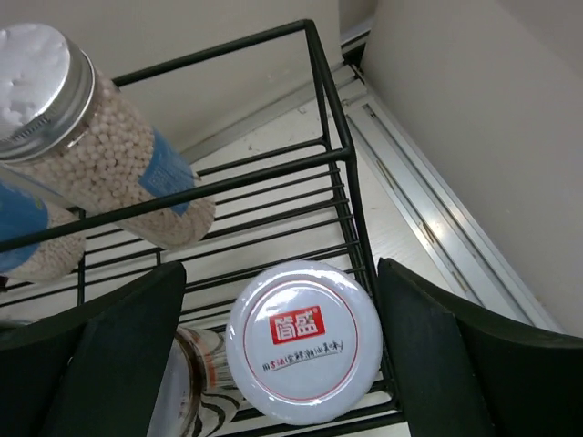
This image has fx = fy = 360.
If you stretched a string from the spot at pixel (106, 326) straight to the spot at pixel (451, 226), how long would it be, in millimetres? Reply in plain English.
=> The distance separating the spot at pixel (106, 326) and the spot at pixel (451, 226) is roughly 374 mm.
Depth to the spot at pixel (18, 231), please. I need it in millimetres. Reply in plain English.
=> The camera is separated from the spot at pixel (18, 231) by 218 mm.
If you measured from the camera, how much farther would the spot at pixel (22, 226) be than the spot at pixel (126, 308), in millimetres? Reply in plain English.
=> With the spot at pixel (126, 308) set to zero depth, the spot at pixel (22, 226) sits at 121 mm.
